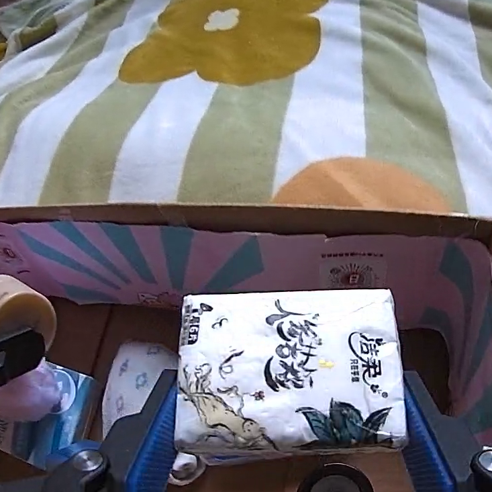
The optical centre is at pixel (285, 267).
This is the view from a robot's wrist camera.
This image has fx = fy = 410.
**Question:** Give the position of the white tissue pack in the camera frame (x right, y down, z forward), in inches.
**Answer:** (0.1, 1.0, 4.1)

